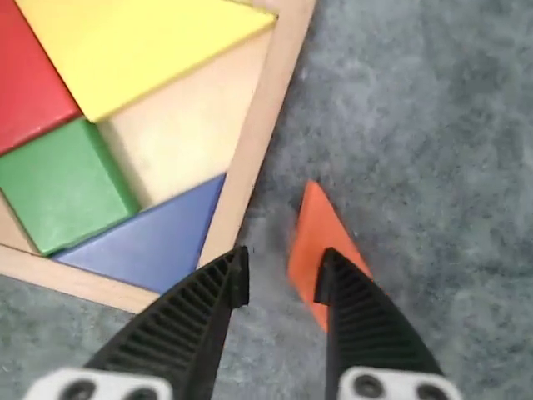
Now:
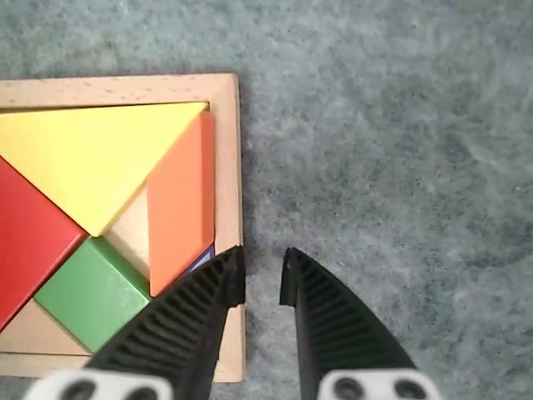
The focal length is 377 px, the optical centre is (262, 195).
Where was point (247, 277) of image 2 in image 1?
[251, 219]
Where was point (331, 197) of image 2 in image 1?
[367, 159]
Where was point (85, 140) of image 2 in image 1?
out of view
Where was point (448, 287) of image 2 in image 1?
[452, 284]
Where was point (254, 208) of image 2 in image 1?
[282, 146]
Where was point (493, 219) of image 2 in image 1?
[517, 229]
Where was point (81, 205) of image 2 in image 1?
[86, 76]
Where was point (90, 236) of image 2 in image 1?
[84, 117]
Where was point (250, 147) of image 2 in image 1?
[301, 76]
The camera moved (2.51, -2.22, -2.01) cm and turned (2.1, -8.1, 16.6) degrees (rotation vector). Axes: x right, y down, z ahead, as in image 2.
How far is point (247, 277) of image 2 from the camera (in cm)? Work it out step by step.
In image 1: (251, 219)
Lens distortion: small
Corrected for the turn = (251, 219) rotated by (-2.1, 8.1, -16.6) degrees = (313, 227)
Parallax in x = 313 - 247 = 66 px
Pixels from centre = 313 - 262 = 51 px
Depth = (focal length × move right - pixels from centre × move ahead) / parallax = (377 × 2.51 - 51 × (-2.01)) / 66 = (946.27 - (-102.51)) / 66 = 1048.78 / 66 = 15.9 cm
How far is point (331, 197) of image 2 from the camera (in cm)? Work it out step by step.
In image 1: (367, 159)
Lens distortion: small
Corrected for the turn = (367, 159) rotated by (-2.1, 8.1, -16.6) degrees = (412, 134)
Parallax in x = 412 - 331 = 81 px
Pixels from centre = 412 - 262 = 150 px
Depth = (focal length × move right - pixels from centre × move ahead) / parallax = (377 × 2.51 - 150 × (-2.01)) / 81 = (946.27 - (-301.5)) / 81 = 1247.77 / 81 = 15.4 cm
